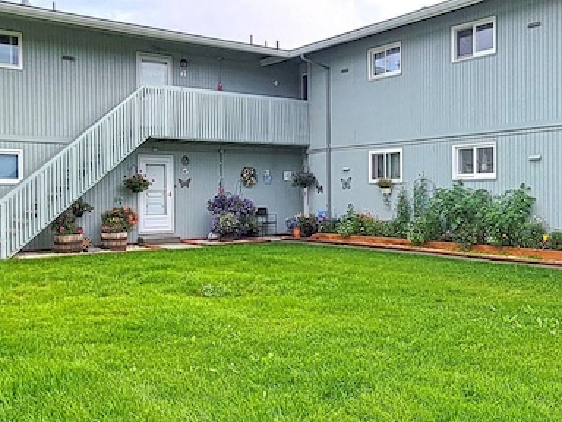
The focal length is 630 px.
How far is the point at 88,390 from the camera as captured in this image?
378cm

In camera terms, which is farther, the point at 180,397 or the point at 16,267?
the point at 16,267

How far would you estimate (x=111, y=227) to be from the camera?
1271 centimetres

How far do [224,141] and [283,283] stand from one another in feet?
23.9

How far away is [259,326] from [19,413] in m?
2.26

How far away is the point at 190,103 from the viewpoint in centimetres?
1374

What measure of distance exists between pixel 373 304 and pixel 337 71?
9800 millimetres

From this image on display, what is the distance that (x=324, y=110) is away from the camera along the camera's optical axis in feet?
51.1

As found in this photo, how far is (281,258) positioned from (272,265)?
0.94 metres

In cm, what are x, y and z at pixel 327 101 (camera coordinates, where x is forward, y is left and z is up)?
(1544, -113, 266)

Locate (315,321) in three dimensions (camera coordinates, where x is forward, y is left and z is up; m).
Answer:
(5.49, -0.30, -0.96)

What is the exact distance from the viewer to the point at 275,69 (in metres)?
16.3

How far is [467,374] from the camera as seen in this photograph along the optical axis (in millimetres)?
3878

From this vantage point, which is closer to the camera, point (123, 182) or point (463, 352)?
point (463, 352)

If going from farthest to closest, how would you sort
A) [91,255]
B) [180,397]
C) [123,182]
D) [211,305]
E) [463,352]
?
[123,182], [91,255], [211,305], [463,352], [180,397]

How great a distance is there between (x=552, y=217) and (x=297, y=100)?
7.28 metres

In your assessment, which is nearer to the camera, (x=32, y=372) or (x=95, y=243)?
(x=32, y=372)

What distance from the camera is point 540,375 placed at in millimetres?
3836

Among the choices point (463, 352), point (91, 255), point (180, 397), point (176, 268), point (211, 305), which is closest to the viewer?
point (180, 397)

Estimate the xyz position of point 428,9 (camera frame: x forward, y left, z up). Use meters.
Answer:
(11.82, -2.78, 3.80)

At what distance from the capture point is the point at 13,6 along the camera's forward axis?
11.4 m

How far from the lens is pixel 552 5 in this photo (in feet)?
34.9

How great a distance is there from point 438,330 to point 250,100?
10.5m
